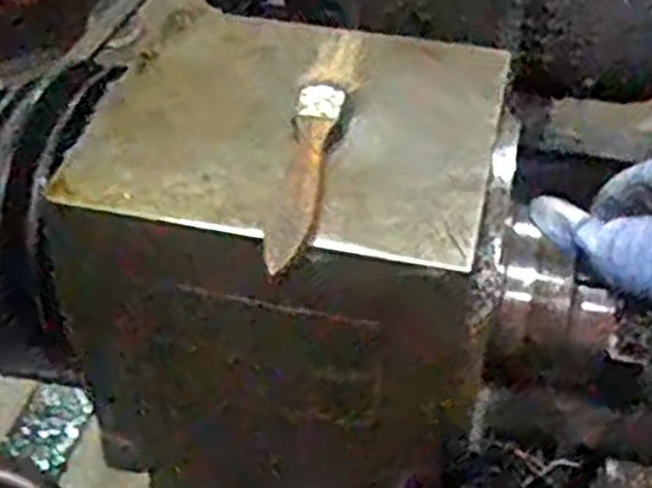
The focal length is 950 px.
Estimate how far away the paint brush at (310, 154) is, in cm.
39.6
